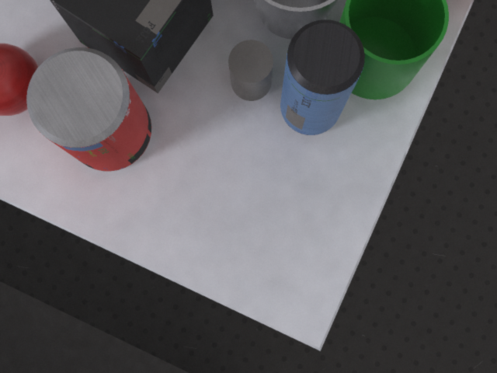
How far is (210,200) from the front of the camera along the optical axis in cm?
56.7

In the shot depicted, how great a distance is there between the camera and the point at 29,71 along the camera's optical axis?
0.54 m

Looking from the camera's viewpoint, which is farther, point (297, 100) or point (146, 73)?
point (146, 73)

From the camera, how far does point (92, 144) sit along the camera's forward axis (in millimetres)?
468

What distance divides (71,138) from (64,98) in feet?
0.10

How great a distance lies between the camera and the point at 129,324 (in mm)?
1261

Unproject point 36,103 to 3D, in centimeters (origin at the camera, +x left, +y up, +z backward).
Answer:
(15.1, 5.9, -46.7)

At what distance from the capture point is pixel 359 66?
445 mm

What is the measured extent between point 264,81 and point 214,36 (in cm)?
8.3

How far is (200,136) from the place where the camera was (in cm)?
57.5

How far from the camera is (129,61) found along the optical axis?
52.4 centimetres

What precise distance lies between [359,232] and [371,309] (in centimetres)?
73.9

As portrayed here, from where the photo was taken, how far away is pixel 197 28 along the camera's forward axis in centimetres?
57.1

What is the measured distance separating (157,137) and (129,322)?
0.77 meters

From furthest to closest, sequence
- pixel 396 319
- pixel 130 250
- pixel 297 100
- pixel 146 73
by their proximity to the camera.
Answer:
pixel 396 319 > pixel 130 250 > pixel 146 73 > pixel 297 100

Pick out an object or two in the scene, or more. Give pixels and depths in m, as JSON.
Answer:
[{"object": "can", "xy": [89, 109], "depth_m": 0.466}]

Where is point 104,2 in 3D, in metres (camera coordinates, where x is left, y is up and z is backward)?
(0.109, 0.139, -0.498)

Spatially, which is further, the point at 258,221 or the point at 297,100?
the point at 258,221
